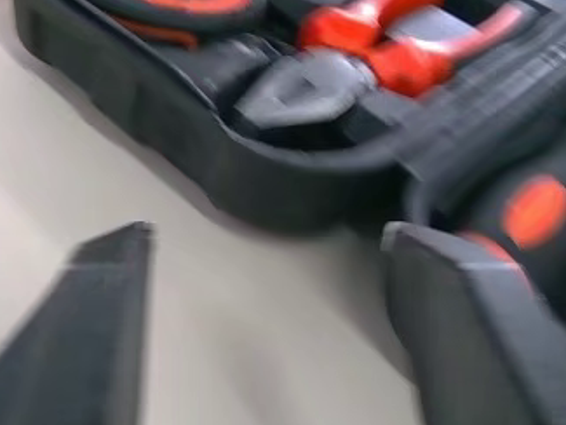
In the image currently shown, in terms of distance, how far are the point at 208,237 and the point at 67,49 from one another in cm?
7.1

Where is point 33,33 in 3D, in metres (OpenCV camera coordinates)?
(-0.073, -0.053, 0.197)

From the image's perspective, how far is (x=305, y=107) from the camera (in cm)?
18.1

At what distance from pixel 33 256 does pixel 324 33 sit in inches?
4.48

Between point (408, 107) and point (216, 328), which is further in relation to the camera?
point (408, 107)

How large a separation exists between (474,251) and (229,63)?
0.11 metres

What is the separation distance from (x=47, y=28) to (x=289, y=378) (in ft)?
0.40

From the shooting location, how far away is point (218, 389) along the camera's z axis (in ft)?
0.45

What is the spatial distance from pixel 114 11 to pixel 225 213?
0.07 meters

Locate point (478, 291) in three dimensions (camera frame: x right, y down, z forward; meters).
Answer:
(0.023, 0.009, 0.084)

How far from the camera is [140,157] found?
0.19 meters

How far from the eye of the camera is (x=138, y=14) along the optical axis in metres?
0.19

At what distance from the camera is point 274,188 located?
0.17m

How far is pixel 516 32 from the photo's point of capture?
24.7 centimetres

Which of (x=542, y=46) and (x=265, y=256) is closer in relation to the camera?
(x=265, y=256)

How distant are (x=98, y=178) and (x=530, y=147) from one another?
119mm

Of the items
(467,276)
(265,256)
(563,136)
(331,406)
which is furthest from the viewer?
(563,136)

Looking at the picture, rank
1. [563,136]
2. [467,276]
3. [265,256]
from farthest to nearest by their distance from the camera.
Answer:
[563,136] → [265,256] → [467,276]

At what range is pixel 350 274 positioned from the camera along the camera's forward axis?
175mm

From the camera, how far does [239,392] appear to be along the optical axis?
0.14 m

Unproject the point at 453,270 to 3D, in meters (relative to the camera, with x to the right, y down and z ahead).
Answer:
(0.021, 0.007, 0.089)

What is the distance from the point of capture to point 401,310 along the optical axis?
115 millimetres
